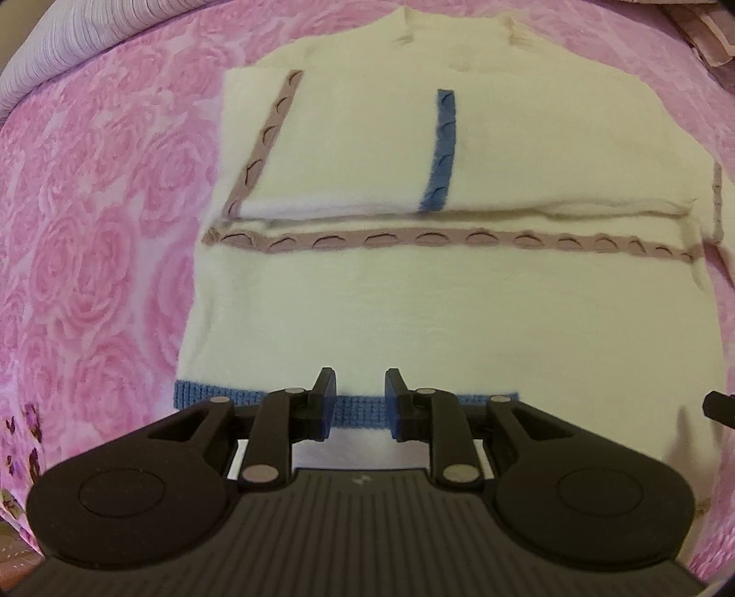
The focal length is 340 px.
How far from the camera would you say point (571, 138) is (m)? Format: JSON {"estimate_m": 0.234}
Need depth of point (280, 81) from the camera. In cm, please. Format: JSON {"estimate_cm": 26.2}
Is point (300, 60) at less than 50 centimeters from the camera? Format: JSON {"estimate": true}
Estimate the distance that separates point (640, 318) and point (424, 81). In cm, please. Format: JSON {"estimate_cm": 26.7}
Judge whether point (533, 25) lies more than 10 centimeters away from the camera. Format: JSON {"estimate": true}
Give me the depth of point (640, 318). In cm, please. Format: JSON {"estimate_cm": 19.0}
